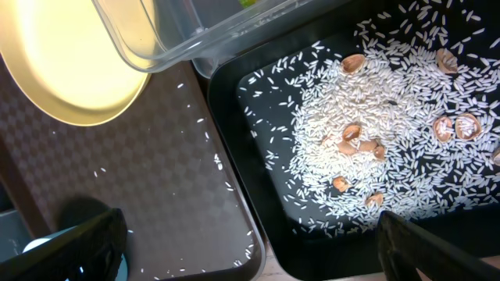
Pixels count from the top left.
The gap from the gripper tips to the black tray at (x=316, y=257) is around sixteen centimetres.
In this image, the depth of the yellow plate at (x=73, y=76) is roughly twenty-six centimetres.
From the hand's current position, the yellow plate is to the left.
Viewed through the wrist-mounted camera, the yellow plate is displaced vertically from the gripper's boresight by two centimetres up.
